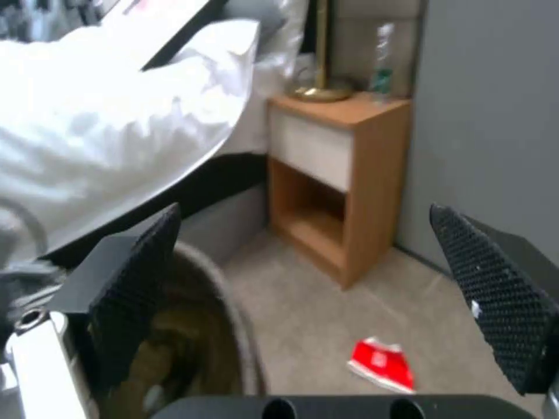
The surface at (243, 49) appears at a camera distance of 32.0 in.
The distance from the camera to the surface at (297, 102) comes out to 37.7 in.
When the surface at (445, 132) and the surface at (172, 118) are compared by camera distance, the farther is the surface at (445, 132).
